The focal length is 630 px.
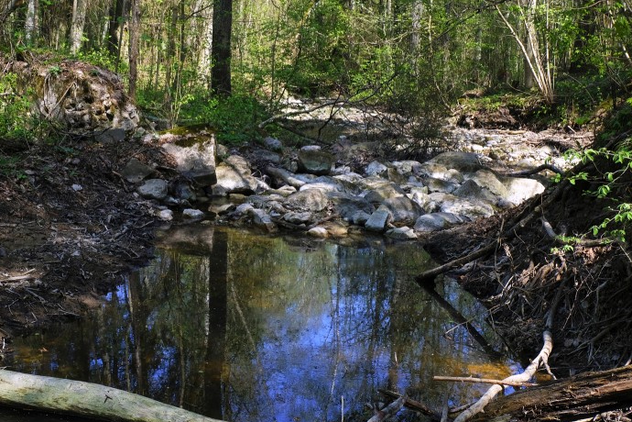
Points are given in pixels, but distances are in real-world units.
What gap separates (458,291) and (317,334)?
201 cm

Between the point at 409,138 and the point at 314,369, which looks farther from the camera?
the point at 409,138

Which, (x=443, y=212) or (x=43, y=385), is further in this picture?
(x=443, y=212)

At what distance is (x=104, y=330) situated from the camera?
16.7 feet

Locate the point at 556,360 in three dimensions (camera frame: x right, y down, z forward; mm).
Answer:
(1821, 1136, 4881)

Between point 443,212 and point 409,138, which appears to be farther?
point 409,138

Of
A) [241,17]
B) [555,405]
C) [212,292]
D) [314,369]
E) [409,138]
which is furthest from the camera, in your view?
[241,17]

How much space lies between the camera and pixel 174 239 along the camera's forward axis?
797 cm

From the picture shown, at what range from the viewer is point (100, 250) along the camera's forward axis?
6.70 m

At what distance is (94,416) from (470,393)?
2.53m

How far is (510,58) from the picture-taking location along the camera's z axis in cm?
2078

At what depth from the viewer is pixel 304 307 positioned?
6103mm

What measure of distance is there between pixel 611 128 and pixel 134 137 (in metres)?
6.99

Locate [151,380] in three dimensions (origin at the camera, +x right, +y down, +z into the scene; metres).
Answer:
(-1.15, 1.18, 4.33)

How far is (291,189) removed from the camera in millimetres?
10395

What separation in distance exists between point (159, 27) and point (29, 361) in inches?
362

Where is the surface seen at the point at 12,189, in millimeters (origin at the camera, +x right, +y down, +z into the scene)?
(-3560, -252, 7157)

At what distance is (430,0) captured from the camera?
1756 cm

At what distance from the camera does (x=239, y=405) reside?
409 cm

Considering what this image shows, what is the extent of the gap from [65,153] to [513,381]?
6.99m

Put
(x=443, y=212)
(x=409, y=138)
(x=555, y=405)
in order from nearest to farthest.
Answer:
1. (x=555, y=405)
2. (x=443, y=212)
3. (x=409, y=138)

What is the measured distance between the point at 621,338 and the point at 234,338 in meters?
2.91

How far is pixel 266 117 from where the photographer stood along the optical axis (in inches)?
515
